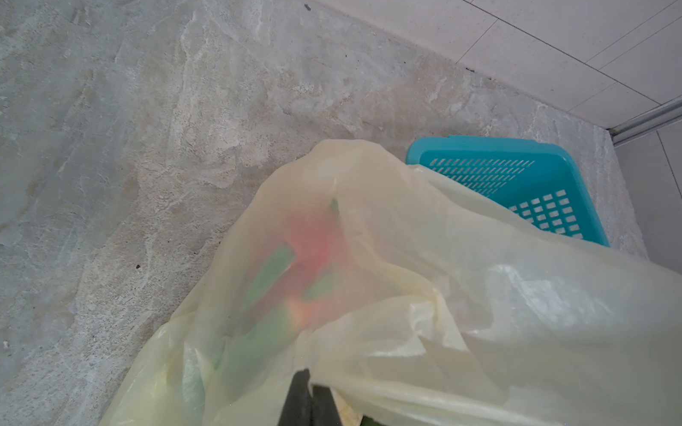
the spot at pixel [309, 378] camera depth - 87 mm.
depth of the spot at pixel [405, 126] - 421 mm.
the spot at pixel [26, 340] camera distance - 187 mm.
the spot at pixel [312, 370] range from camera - 125 mm.
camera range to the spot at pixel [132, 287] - 225 mm.
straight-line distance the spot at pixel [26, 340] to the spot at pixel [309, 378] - 249 mm.
